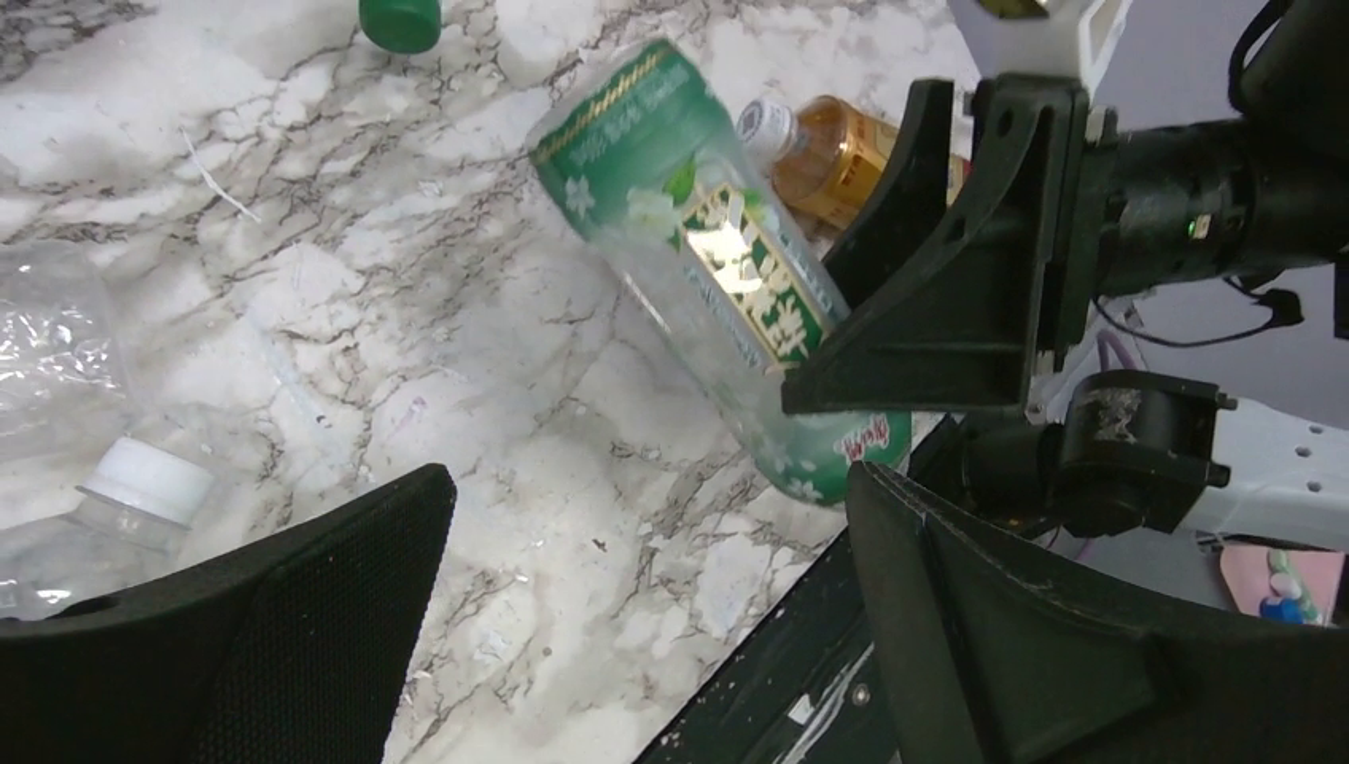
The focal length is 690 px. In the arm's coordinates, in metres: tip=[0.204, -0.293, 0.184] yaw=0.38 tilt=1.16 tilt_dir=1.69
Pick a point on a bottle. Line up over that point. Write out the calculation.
Bottle: at (657, 190)
Spot straight below the gripper: (447, 506)
Gap right in the picture ≈ 0.026 m
Gap up in the picture ≈ 0.095 m
Picture right, in the arm's axes = (cos(yaw), sin(yaw)) = (cos(0.38), sin(0.38)) = (0.929, 0.371)
Picture up, in the arm's axes = (-sin(yaw), cos(yaw)) = (-0.371, 0.929)
Move = gap right * picture right + gap up * picture up = 0.026 * (0.929, 0.371) + 0.095 * (-0.371, 0.929) = (-0.011, 0.098) m
Target = tip + move = (0.204, -0.293) + (-0.011, 0.098) = (0.193, -0.195) m
Distance to move = sqrt((-0.011)^2 + 0.098^2) = 0.099 m
Lined up already (within 0.02 m)? 0.099 >= 0.02, so no
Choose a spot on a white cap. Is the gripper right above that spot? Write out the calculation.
White cap: at (142, 478)
Spot straight below the gripper: (447, 506)
Gap right in the picture ≈ -0.102 m
Gap up in the picture ≈ 0.004 m
Picture right, in the arm's axes = (cos(yaw), sin(yaw)) = (cos(0.38), sin(0.38)) = (0.929, 0.371)
Picture up, in the arm's axes = (-sin(yaw), cos(yaw)) = (-0.371, 0.929)
Move = gap right * picture right + gap up * picture up = -0.102 * (0.929, 0.371) + 0.004 * (-0.371, 0.929) = (-0.096, -0.034) m
Target = tip + move = (0.204, -0.293) + (-0.096, -0.034) = (0.108, -0.327) m
Distance to move = sqrt((-0.096)^2 + (-0.034)^2) = 0.102 m
Lined up (within 0.02 m)? 0.102 >= 0.02, so no
